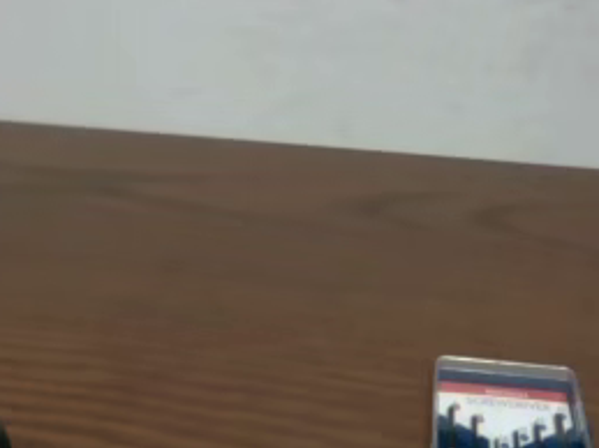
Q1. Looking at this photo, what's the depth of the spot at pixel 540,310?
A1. Approximately 43.1 centimetres

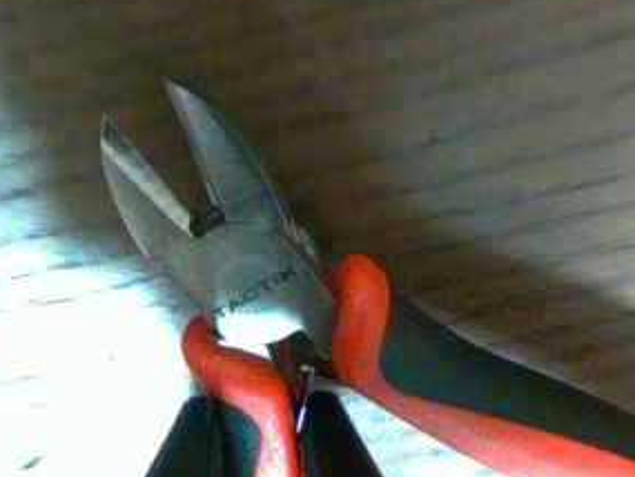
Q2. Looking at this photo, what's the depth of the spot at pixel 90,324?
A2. Approximately 9.1 centimetres

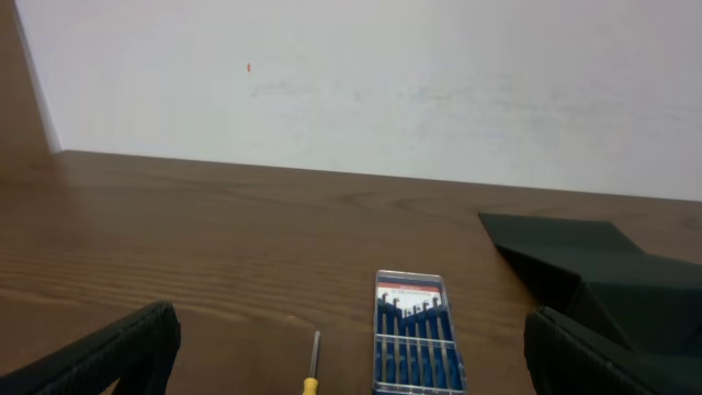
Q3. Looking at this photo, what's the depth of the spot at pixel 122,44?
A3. Approximately 56.5 centimetres

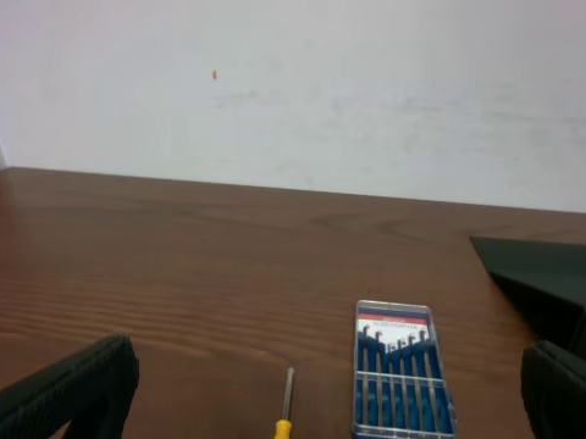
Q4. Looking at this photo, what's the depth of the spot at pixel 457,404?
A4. Approximately 28.6 centimetres

